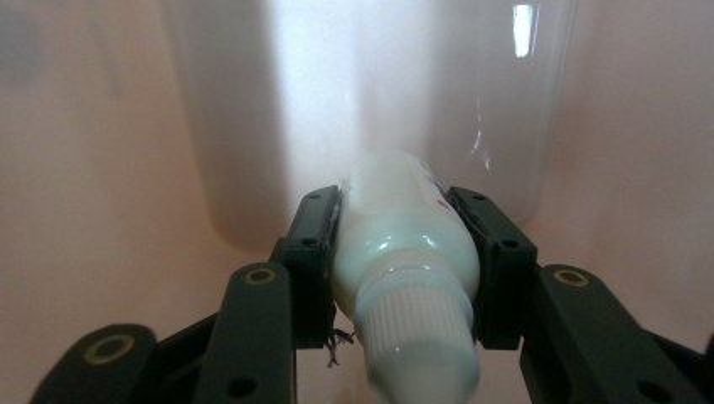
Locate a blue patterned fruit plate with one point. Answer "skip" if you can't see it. skip
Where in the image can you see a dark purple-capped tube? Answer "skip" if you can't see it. skip
Say how far the white tube at <404, 244> is from point <418, 46>. Report lengths in m. A rough figure will do. Answer in a sentence. Answer "skip" if you can't see it. Taking depth into account, the white tube at <404, 244> and point <418, 46> are 0.09 m apart.
